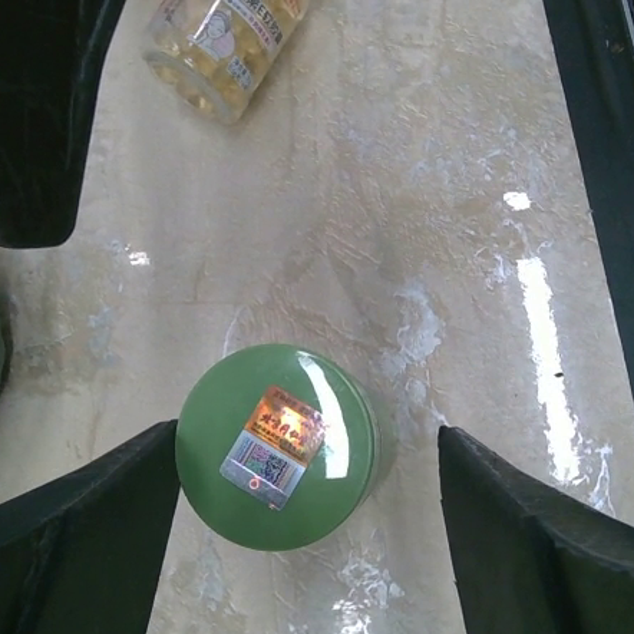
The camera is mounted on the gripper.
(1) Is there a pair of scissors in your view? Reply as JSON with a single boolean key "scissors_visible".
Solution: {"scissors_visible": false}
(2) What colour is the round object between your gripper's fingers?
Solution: It is green.
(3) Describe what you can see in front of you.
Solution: You are looking down at a worn, shiny, pale surface, with dark gripper fingers reaching in from the lower corners. Between the fingers is a round-topped object with a sticker on it, and a clear container with printed labels lies near the top of the view. Dark shapes also show at the upper left and along the right side.
